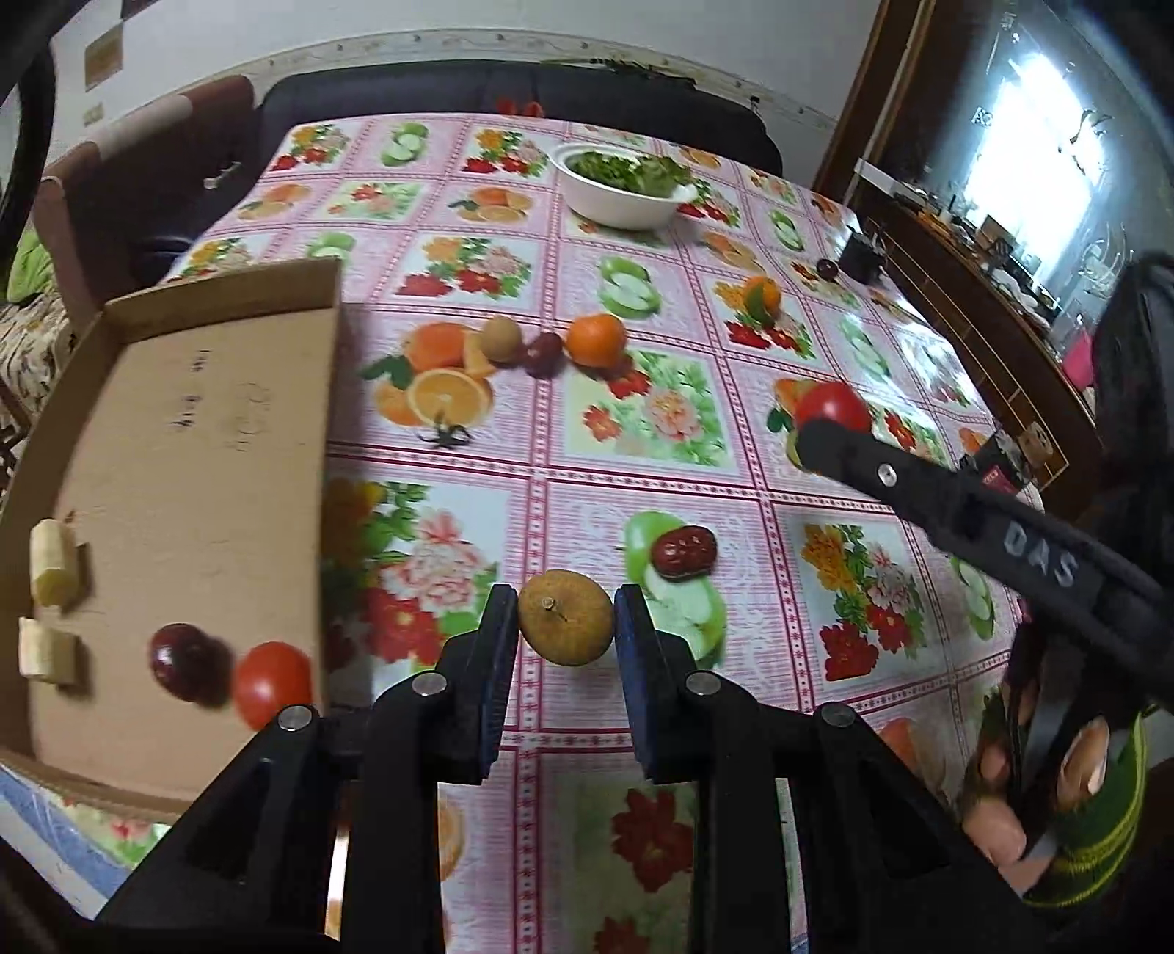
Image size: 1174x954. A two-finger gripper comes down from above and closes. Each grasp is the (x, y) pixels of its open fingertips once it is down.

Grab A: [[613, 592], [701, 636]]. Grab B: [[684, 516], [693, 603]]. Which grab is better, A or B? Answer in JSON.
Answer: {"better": "B", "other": "misses"}

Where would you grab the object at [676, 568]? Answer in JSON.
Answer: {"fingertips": [[670, 517], [690, 600]]}

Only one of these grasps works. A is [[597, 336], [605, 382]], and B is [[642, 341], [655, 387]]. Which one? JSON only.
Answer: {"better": "A", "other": "misses"}

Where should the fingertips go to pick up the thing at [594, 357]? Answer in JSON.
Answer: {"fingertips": [[543, 324], [624, 393]]}

